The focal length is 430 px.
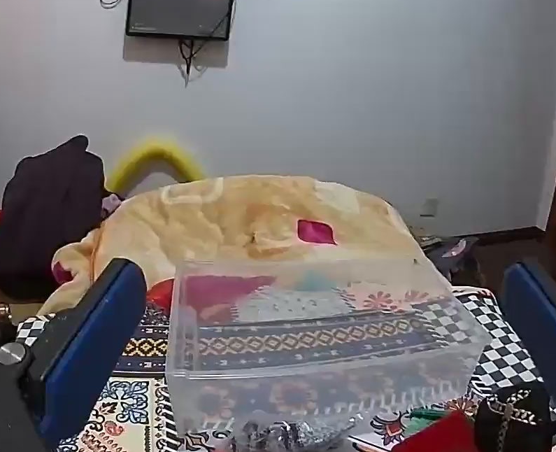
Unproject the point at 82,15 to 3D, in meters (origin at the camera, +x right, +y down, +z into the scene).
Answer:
(-0.779, -0.762, 1.389)

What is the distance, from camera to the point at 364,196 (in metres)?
1.10

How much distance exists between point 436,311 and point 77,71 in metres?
1.57

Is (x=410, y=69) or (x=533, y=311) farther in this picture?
(x=410, y=69)

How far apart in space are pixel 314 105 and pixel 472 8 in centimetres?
93.1

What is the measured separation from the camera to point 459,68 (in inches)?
71.27

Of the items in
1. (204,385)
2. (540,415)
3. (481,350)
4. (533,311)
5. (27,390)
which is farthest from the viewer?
(481,350)

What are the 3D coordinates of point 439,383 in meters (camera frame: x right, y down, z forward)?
(0.132, 0.140, 0.333)

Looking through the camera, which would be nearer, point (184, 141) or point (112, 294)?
point (112, 294)

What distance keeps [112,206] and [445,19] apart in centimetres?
162.9

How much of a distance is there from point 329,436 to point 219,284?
0.671 feet

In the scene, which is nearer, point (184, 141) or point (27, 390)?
point (27, 390)

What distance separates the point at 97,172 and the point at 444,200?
1.68 meters

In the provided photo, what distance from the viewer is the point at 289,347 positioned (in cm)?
42.5

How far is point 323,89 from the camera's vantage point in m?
1.71

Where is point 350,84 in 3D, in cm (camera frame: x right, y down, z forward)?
(30.3, -59.6, 173.1)

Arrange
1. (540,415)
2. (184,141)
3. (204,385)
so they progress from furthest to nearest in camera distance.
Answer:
(184,141), (204,385), (540,415)

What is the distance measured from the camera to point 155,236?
898 millimetres

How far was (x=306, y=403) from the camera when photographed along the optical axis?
1.030ft

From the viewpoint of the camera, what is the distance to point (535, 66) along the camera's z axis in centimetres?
190.7

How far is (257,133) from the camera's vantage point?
68.06 inches

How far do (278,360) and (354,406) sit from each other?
10.0 cm

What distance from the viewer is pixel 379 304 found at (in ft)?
1.57
